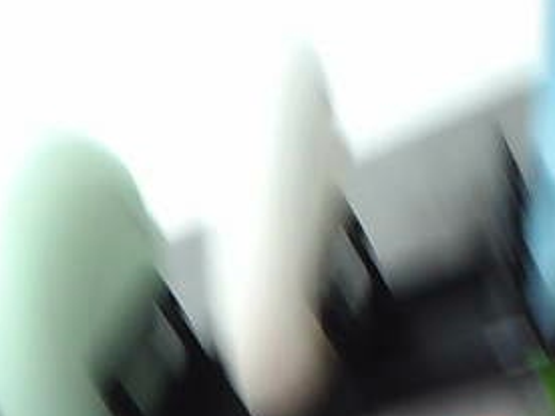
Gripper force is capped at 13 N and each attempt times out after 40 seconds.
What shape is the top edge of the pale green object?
Its top edge is rounded.

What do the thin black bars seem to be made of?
They look like metal or plastic, but the blur makes it hard to be sure.

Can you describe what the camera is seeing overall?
The view is very blurry and overexposed, with a bright white area across the top. A pale green object and a beige one stand upright among dark slanted bars, and there is some light blue along the right edge.

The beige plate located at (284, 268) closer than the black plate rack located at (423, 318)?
yes

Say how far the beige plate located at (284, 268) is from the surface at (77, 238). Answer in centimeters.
11.3 centimetres

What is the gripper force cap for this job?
The gripper force is capped at 13 N.

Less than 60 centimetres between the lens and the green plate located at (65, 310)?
yes

